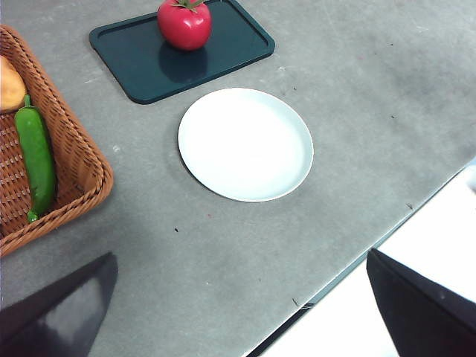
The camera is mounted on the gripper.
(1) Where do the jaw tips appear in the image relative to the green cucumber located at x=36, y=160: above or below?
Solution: The jaw tips appear below the green cucumber located at x=36, y=160 in the image.
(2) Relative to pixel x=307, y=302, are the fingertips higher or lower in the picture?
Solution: The fingertips are higher in the picture.
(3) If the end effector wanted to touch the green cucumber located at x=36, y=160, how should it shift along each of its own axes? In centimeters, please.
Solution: It's 22.8 centimeters left, 4.0 centimeters down and 25.0 centimeters forward.
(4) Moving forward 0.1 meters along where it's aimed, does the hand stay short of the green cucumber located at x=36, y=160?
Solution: yes
